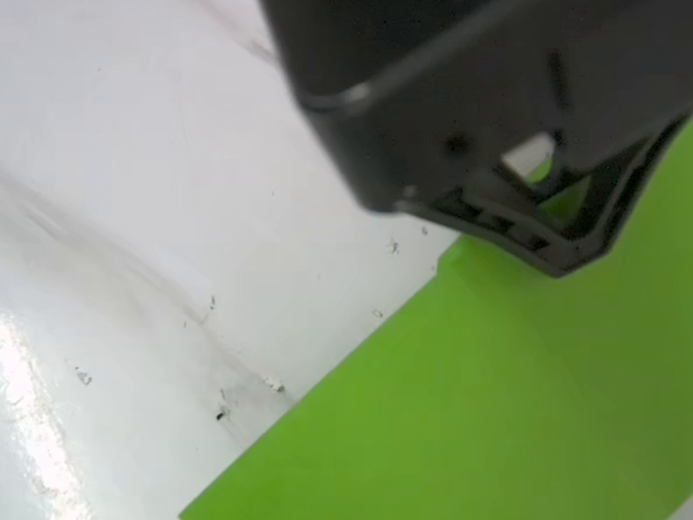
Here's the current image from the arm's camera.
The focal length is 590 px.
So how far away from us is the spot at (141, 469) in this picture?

6.4 inches

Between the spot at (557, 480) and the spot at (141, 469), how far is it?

4.5 inches

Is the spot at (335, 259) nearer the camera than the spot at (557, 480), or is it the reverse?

the spot at (557, 480)

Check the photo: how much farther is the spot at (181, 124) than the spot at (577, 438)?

1.6 inches

